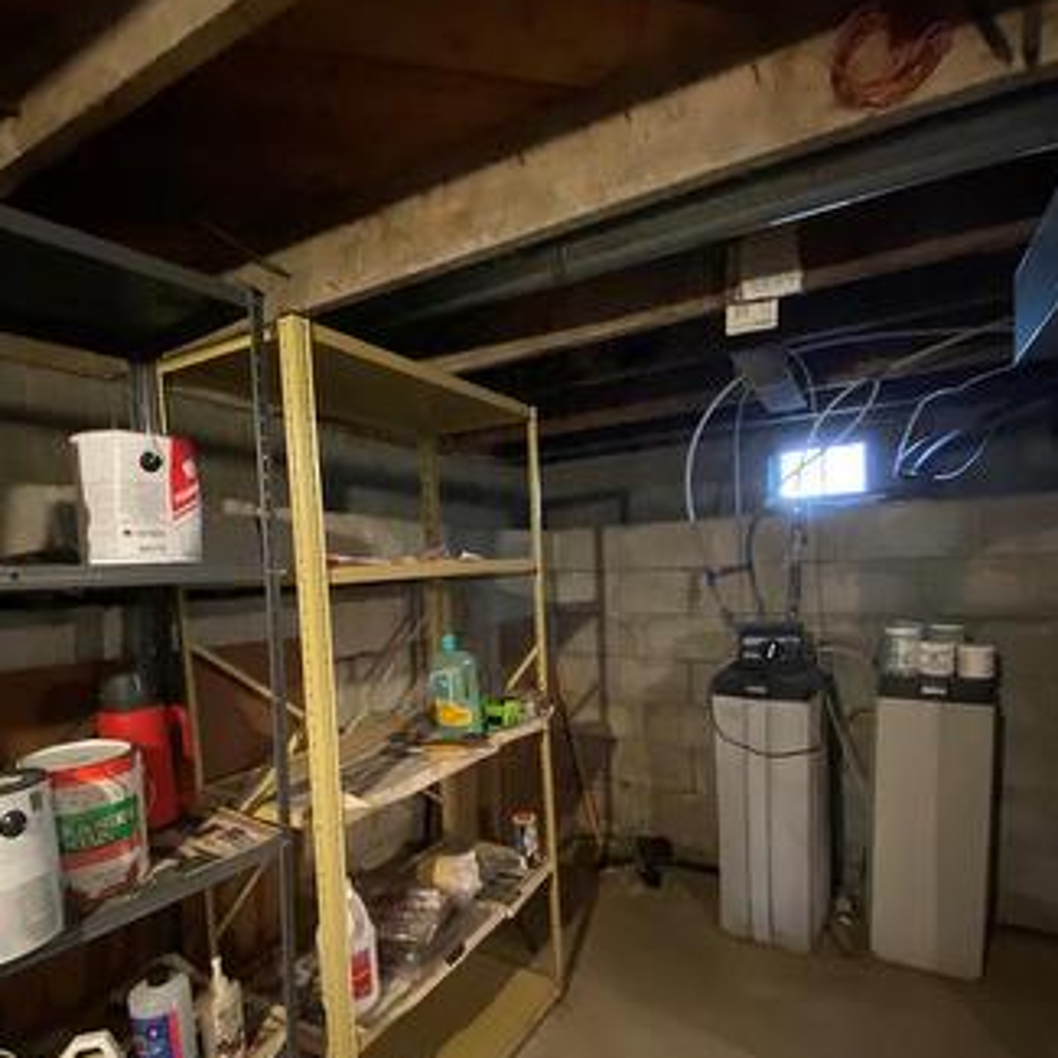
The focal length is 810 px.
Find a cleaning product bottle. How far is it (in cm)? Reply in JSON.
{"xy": [167, 1046], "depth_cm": 122.7}
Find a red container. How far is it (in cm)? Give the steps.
Pixel: (151, 743)
Opposite edges: (118, 675), (183, 812)
Size in pixels = √((183 - 118)² + (812 - 675)²) = 152 px
Real size ≈ 25.7 cm
Depth = focal length · real size / size in pixels = 810 · 25.7 / 152 = 137.0 cm
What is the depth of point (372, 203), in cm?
145.8
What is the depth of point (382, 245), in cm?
145.8
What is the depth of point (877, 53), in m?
1.026
